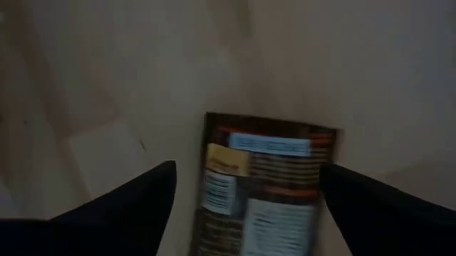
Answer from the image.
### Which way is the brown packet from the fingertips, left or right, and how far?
10 mm right, roughly.

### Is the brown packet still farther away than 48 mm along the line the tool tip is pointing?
No

